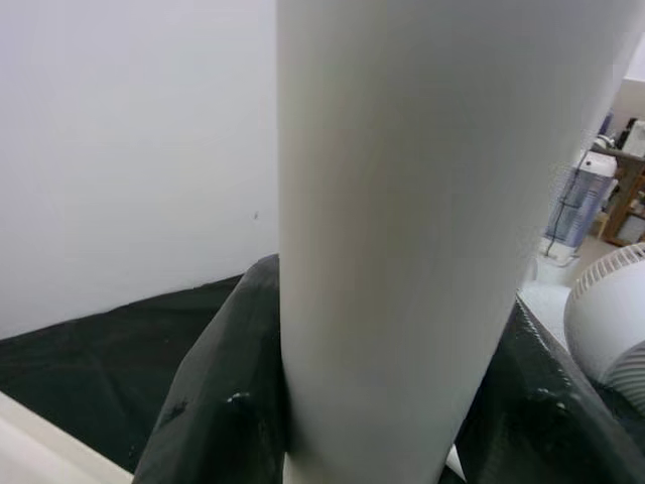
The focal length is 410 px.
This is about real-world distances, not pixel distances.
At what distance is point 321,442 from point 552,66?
60mm

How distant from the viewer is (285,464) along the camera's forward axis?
0.071 m

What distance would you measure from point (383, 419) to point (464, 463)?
2.0cm

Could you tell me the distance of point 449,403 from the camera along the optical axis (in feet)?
0.195

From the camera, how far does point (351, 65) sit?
4.8cm

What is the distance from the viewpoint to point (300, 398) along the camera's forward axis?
0.202ft

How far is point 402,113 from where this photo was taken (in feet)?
0.158

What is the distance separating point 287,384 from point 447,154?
0.135 ft

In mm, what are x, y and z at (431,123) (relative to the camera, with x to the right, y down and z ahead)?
(13, -14, 48)

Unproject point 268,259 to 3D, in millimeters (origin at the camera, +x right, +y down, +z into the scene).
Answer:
(-12, 4, 84)

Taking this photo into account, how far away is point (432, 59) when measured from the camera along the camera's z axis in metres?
0.045

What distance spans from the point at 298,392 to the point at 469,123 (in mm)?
44

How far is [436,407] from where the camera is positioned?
0.059m

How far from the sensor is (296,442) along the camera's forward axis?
0.066 metres

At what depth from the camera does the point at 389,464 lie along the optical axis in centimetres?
6.3

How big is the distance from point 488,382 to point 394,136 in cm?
3.9

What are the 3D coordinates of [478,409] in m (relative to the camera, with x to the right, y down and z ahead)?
(0.023, 0.026, 0.062)
